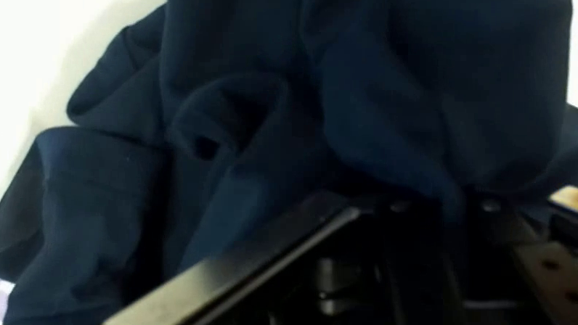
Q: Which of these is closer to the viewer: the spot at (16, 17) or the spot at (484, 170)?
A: The spot at (484, 170).
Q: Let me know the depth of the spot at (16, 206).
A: 17.6 centimetres.
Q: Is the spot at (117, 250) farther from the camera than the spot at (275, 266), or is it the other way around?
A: The spot at (117, 250).
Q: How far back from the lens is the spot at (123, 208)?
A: 15.5 centimetres.
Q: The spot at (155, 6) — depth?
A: 18.0 centimetres.
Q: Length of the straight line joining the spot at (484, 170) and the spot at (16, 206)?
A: 14.3 centimetres.
